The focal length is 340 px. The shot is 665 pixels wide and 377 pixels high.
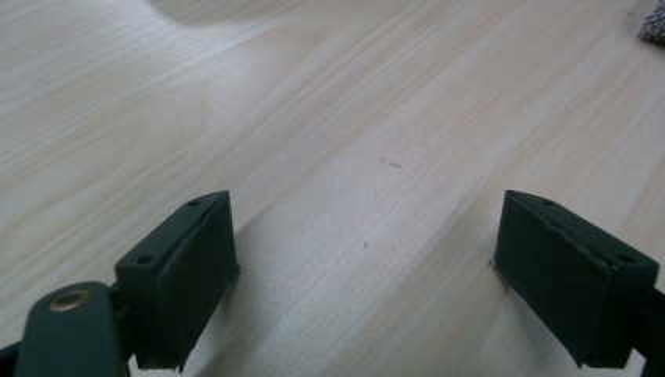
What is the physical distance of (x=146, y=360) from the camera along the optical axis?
6.1 cm

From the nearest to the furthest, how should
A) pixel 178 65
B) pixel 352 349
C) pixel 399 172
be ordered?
pixel 352 349, pixel 399 172, pixel 178 65

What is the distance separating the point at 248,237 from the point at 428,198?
60 millimetres

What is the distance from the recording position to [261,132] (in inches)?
4.96

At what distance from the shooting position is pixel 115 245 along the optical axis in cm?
10.5

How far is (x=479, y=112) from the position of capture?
0.132 metres

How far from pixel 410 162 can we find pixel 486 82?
0.175 ft

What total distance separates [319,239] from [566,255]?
2.53 inches

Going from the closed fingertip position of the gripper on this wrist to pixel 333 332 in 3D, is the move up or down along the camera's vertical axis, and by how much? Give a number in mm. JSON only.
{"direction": "down", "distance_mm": 32}

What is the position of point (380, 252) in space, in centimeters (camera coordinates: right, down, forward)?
(1.5, 1.9, 10.5)

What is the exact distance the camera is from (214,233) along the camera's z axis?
7.8 centimetres

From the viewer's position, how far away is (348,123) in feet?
0.421

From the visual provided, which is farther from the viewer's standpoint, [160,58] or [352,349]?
[160,58]

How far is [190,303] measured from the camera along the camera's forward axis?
0.219ft

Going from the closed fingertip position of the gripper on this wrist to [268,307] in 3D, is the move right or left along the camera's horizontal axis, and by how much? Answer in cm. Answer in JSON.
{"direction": "left", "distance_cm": 2.8}

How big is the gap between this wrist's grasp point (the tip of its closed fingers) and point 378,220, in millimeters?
7

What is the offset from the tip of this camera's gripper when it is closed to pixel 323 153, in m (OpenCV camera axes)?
(-0.013, -0.020, 0.008)

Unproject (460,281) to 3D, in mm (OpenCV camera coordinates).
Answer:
(38, 27, 100)

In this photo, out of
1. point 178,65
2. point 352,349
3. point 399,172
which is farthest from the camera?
point 178,65

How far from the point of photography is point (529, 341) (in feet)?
0.304

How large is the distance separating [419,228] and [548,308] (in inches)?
1.64

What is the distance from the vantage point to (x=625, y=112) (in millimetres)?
132

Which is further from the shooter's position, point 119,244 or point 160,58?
point 160,58

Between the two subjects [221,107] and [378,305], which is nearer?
[378,305]

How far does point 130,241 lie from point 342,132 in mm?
79

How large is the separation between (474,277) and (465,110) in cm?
6.5

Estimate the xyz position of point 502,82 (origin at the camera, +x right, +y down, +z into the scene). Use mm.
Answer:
(70, -44, 139)
